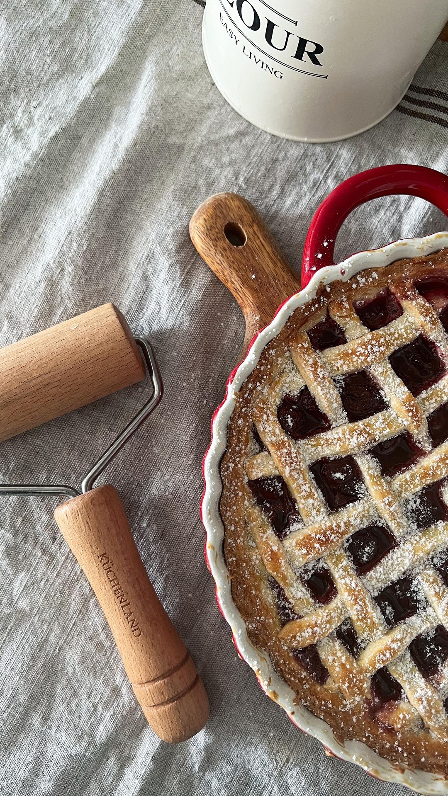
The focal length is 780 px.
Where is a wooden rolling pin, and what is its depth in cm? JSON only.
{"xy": [135, 615], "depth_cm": 33.7}
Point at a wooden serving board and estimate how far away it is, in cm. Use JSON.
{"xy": [244, 257], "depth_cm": 36.2}
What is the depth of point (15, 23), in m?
0.38
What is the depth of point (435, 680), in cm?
32.1
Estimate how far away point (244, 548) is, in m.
0.31
